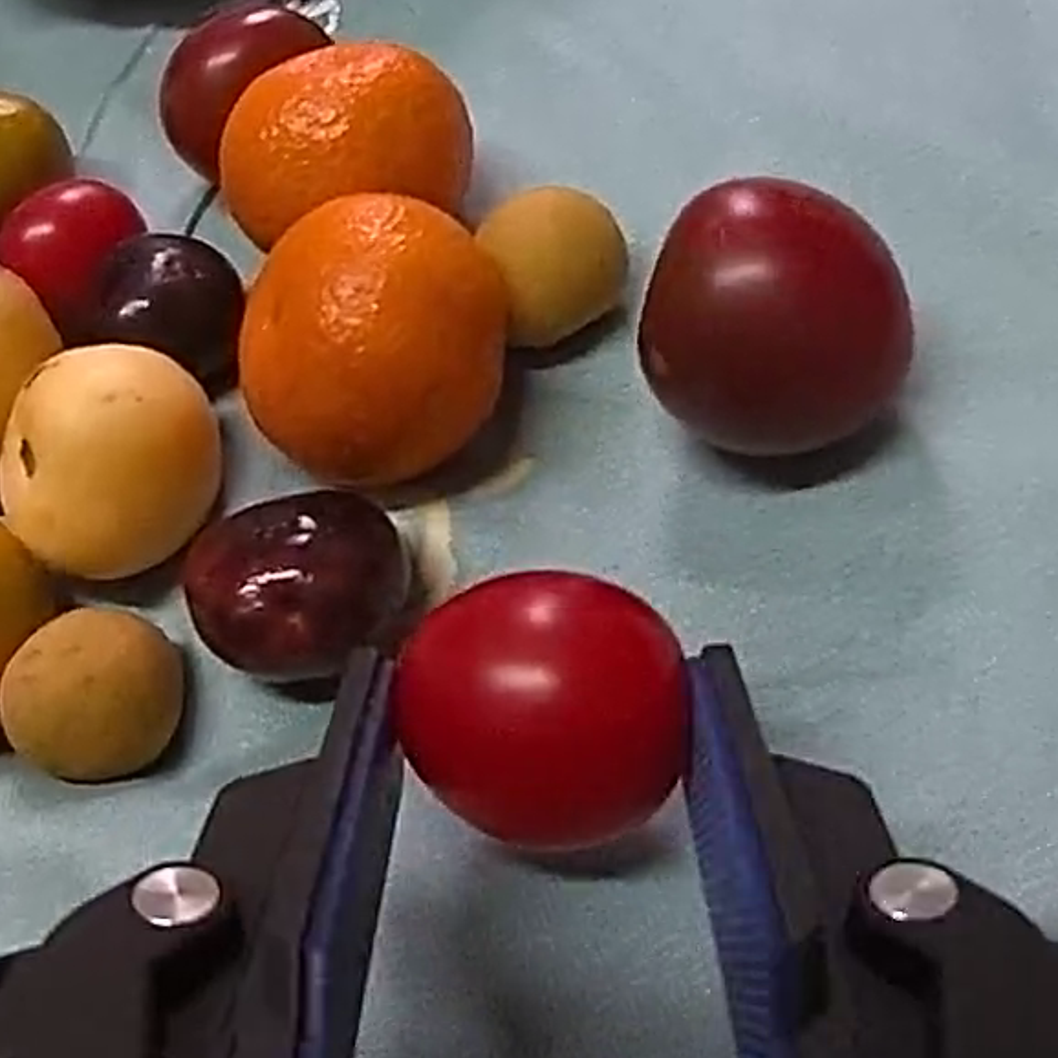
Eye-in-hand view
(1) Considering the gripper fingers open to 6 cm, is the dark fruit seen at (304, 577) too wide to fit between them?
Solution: No.
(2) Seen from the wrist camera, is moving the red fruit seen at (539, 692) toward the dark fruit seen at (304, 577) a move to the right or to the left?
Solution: Left.
